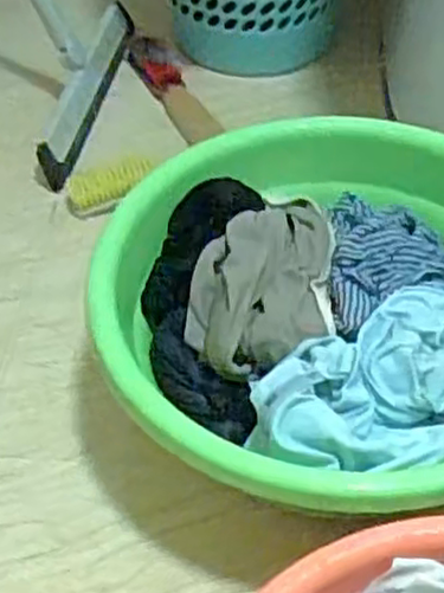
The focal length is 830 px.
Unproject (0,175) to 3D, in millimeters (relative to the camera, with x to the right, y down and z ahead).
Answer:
(-220, -119, 873)

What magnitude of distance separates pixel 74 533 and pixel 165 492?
2.88 inches

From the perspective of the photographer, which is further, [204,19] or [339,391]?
[204,19]

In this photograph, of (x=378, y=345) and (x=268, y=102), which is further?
(x=268, y=102)

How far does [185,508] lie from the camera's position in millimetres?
623

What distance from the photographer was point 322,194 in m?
0.728

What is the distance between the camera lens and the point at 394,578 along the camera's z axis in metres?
0.460

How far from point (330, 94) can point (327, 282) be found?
453 millimetres

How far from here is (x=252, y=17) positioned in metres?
0.915

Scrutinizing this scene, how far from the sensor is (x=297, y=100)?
1002mm

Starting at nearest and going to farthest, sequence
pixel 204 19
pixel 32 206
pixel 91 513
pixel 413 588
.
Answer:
1. pixel 413 588
2. pixel 91 513
3. pixel 32 206
4. pixel 204 19

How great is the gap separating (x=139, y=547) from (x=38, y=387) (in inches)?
6.77

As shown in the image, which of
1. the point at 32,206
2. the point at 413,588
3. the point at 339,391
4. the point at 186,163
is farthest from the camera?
the point at 32,206

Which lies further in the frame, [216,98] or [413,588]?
[216,98]

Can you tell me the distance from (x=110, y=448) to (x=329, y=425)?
0.666 feet

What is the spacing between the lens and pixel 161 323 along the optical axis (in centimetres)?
62.8

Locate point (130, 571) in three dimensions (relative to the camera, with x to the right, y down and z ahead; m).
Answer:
(-0.064, 0.195, 0.584)

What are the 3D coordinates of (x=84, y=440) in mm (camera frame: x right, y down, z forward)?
(-107, 114, 659)

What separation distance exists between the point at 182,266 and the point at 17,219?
25.1 cm

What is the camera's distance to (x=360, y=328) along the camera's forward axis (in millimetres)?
583

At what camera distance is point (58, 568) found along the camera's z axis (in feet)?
1.925

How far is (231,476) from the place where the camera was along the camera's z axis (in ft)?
1.618

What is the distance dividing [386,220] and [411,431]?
0.177 meters
